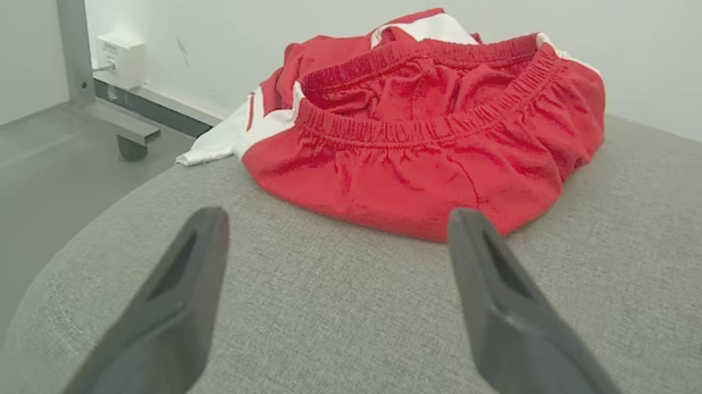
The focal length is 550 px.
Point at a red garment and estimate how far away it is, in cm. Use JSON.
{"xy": [411, 130], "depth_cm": 33.4}
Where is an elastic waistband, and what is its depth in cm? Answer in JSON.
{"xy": [366, 132], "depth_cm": 34.1}
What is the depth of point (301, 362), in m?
0.255
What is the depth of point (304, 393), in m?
0.245
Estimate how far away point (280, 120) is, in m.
0.377
